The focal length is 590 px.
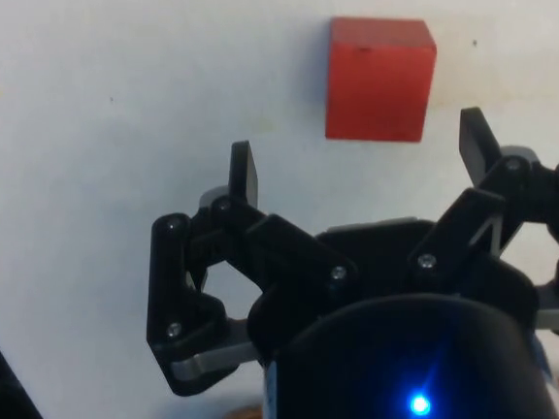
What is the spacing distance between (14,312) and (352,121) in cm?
30.8

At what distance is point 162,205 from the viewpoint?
1.270ft

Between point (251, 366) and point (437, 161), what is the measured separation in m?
0.220

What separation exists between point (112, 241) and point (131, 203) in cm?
3.6

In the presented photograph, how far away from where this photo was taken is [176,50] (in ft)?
1.090

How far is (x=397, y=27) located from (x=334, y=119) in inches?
2.26

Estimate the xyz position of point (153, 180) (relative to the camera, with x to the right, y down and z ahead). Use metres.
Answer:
(-0.080, -0.018, 0.378)

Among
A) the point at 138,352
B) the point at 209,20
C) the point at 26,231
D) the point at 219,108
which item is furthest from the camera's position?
the point at 138,352

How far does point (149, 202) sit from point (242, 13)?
0.137m

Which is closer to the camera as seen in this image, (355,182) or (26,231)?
(355,182)

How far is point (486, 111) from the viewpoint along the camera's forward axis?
1.110ft

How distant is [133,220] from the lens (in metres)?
0.395

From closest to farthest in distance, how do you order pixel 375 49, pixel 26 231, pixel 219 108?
pixel 375 49
pixel 219 108
pixel 26 231

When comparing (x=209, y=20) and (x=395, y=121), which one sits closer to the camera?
(x=395, y=121)

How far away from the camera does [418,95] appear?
0.927ft

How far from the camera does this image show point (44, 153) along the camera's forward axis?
0.373 metres

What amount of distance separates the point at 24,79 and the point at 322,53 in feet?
0.566

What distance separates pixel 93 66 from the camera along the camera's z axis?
0.340 meters

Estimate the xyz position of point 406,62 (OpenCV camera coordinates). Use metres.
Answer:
(0.059, -0.068, 0.275)

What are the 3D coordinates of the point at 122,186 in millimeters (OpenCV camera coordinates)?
(-101, -15, 382)

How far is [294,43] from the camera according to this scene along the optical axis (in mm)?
325

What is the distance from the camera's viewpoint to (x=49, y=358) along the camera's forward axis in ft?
1.554

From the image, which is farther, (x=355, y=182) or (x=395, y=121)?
(x=355, y=182)
